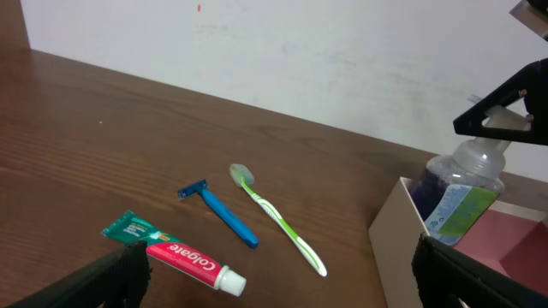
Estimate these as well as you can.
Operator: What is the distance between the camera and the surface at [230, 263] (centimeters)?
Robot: 28.1
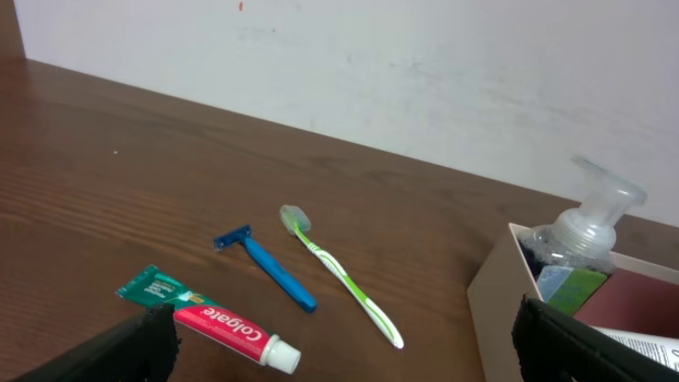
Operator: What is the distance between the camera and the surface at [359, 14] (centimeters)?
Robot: 52.7
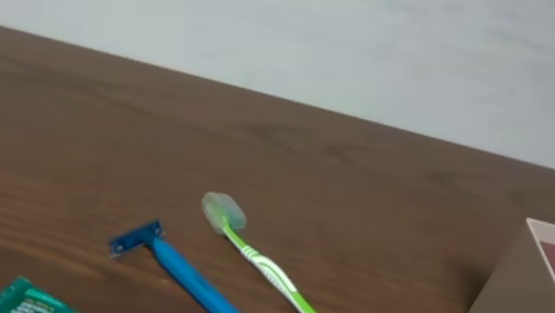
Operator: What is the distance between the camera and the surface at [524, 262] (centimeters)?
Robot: 30.3
